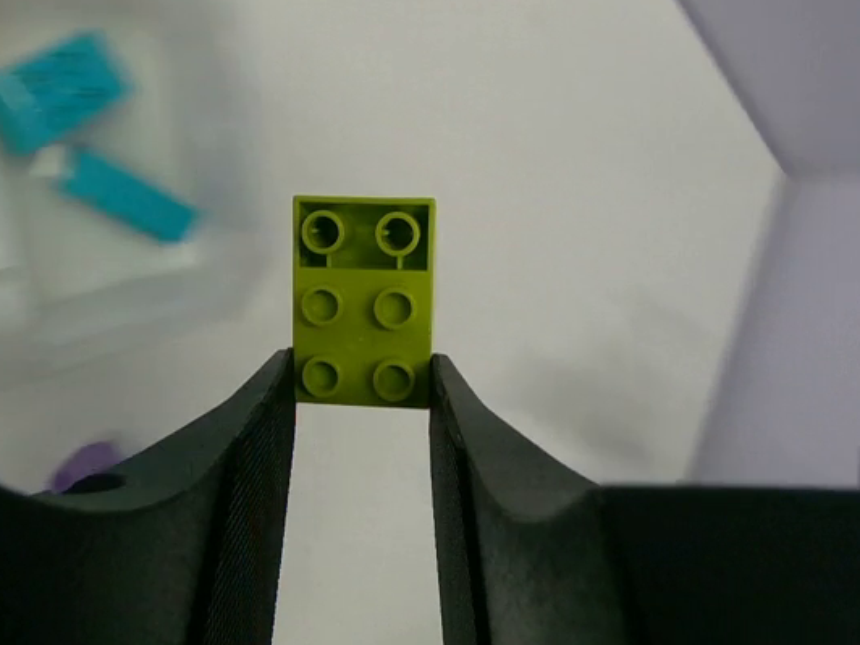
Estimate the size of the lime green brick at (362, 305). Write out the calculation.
True size ≈ 4.6 cm
Opposite edges: (360, 404), (365, 197)
Apparent size = √((365 - 360)² + (404 - 197)²) = 207 px
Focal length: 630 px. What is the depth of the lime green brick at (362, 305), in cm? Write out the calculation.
Distance = focal length × true size / apparent size = 630 × 4.6 / 207 = 14.0 cm
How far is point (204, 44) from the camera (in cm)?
33.9
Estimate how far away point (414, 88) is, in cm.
42.7
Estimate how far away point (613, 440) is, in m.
0.65
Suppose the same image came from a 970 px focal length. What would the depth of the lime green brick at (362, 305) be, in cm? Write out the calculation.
Distance = focal length × true size / apparent size = 970 × 4.6 / 207 = 21.6 cm
